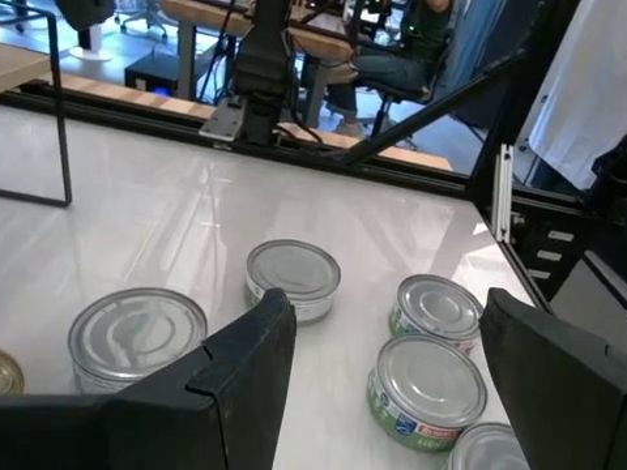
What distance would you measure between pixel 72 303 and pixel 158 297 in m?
0.080

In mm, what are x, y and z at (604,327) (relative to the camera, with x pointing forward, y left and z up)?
(1911, -1401, -444)

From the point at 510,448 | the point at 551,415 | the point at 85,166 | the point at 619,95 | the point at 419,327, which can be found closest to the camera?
the point at 551,415

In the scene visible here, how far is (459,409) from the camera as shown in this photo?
0.288m

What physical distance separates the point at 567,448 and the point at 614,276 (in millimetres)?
2801

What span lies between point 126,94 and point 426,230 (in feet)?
1.753

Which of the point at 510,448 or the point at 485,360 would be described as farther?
the point at 485,360

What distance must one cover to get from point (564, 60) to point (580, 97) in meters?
0.351

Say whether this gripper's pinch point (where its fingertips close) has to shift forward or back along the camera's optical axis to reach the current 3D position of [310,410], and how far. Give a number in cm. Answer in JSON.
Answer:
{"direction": "forward", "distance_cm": 19.8}

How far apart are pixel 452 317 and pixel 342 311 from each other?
10.2cm

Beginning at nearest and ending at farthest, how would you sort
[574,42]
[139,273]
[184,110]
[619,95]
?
[139,273], [184,110], [619,95], [574,42]

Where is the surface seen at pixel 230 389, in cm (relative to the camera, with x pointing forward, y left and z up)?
(6.5, 1.2, -2.3)

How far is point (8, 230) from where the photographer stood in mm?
408

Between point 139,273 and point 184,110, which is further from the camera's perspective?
point 184,110

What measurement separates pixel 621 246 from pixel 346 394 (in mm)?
2636

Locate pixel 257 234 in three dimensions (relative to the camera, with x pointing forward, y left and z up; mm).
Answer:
(482, 61, 1)

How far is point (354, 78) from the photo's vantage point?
2.190m

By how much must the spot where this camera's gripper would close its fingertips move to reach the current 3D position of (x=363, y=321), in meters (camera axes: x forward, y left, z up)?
(0.287, -0.029, -0.061)

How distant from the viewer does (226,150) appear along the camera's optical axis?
0.646 meters

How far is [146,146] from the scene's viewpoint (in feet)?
1.985

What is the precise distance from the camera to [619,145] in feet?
2.190

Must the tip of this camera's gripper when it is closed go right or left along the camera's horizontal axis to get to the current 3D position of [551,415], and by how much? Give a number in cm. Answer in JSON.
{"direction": "right", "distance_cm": 2.3}

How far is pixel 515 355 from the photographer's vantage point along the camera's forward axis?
3.28 inches

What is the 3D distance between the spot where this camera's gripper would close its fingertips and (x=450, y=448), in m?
0.237

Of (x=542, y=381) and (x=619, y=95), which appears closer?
(x=542, y=381)

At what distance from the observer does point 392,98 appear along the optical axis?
7.760ft

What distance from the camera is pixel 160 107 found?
69.7 cm
